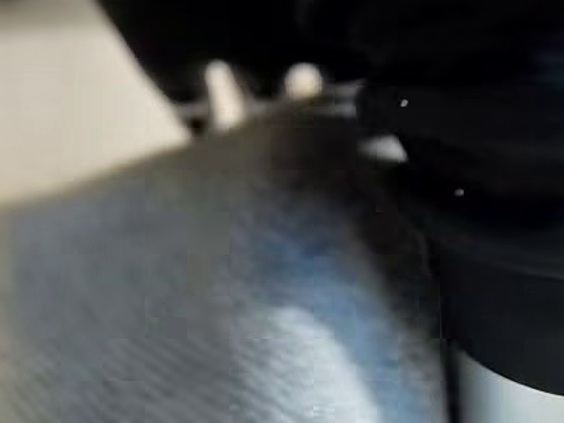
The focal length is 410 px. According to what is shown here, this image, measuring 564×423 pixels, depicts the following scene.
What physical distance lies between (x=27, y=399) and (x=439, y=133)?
83 millimetres

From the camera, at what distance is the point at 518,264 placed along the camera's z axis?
58 mm

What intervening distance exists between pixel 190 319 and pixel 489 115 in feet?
0.20

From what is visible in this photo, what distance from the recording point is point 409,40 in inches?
2.65

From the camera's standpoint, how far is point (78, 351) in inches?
2.99

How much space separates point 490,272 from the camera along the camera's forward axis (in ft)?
0.21

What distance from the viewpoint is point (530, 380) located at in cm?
6.9

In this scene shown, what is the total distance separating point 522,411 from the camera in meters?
0.07

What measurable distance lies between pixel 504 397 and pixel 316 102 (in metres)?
0.07

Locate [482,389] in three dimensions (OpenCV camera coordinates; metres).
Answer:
(0.039, 0.035, 0.074)

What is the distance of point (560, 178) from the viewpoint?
57 millimetres

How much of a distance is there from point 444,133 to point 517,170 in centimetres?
1.2

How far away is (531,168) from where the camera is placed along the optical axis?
57mm

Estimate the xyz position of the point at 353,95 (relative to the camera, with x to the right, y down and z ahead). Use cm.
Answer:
(1.4, -2.2, 8.1)

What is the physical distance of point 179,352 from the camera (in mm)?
73

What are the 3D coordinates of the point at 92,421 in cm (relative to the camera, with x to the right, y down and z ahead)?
(-3.2, 3.6, 7.1)

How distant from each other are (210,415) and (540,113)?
2.71 inches
